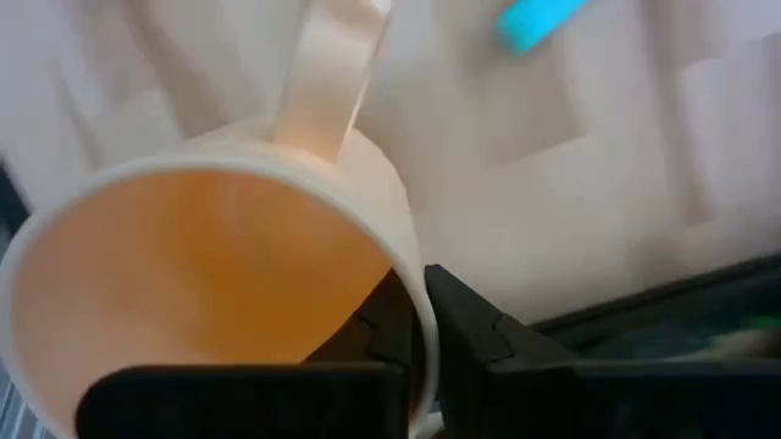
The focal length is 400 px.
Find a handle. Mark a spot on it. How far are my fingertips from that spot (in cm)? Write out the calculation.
Where the fingertips would meet: pixel (427, 287), depth ≈ 10.9 cm
Handle: pixel (339, 40), depth ≈ 6.8 cm
Forward = object depth - fingertip depth = 6.8 - 10.9 = -4.1 cm
Right of the fingertips ≈ -1.9 cm
Down from the fingertips ≈ -4.9 cm
Distance = √(forward² + right² + down²) = √((-4.1)² + (-1.9)² + (-4.9)²) = 6.7 cm
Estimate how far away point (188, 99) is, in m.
0.193
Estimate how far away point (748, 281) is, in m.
0.176
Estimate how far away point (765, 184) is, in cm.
17.6
